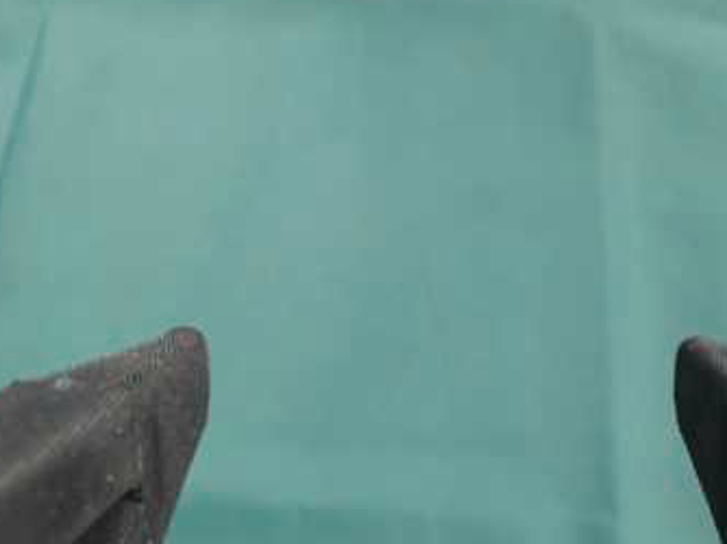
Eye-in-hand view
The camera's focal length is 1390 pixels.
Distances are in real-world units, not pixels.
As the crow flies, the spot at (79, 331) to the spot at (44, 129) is 10.1 centimetres.
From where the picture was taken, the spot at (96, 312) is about 50.5 centimetres away.
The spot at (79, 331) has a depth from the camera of 49.9 centimetres.
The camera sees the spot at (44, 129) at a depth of 55.9 centimetres.
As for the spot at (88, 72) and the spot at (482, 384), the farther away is the spot at (88, 72).
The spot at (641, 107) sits 58.7 centimetres from the camera.
